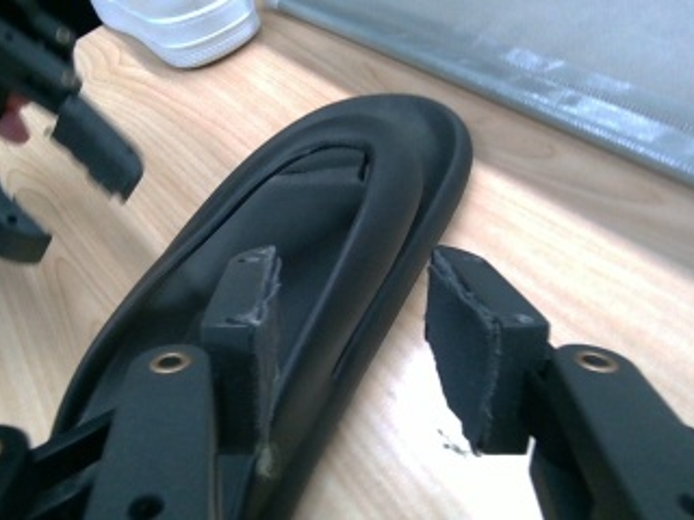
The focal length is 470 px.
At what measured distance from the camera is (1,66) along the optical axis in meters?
0.17

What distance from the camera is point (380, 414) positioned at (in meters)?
0.18

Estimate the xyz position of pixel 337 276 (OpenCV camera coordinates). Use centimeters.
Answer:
(-0.4, 0.6, 18.7)

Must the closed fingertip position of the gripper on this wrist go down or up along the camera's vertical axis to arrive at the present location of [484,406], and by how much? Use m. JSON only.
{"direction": "down", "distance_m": 0.017}

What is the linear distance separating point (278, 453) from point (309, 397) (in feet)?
0.07

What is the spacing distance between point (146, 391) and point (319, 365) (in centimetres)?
11.5

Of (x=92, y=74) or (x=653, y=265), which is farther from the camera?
(x=92, y=74)

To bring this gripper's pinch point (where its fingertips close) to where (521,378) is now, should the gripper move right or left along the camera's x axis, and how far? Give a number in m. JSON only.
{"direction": "right", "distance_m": 0.026}

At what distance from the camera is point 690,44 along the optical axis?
25.7cm

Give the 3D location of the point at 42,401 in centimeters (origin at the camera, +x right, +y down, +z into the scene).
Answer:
(-14.0, 6.6, 20.7)

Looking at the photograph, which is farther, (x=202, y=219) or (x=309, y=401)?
(x=202, y=219)

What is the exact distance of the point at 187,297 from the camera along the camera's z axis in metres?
0.20

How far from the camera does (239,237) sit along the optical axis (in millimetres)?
216

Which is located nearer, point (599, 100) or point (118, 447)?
point (118, 447)

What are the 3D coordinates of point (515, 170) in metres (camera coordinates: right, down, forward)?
(0.081, -0.044, 0.235)

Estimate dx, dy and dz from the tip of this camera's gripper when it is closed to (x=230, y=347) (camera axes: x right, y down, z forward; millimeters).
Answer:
(-19, 7, -41)

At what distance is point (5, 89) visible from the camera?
0.19 metres

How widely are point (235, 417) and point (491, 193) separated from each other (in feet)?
0.61

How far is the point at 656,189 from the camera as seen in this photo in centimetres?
21.3

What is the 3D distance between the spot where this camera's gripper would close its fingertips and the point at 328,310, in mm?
70

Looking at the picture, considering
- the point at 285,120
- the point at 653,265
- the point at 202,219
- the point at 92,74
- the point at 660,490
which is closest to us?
the point at 660,490

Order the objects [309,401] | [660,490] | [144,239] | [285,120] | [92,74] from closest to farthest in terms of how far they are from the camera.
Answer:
[660,490], [309,401], [144,239], [285,120], [92,74]

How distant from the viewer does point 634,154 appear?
0.22m

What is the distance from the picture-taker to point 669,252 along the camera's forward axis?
195mm

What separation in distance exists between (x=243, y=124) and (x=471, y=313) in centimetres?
25.3

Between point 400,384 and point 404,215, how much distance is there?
6.9 cm

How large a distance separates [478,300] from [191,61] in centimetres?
33.3
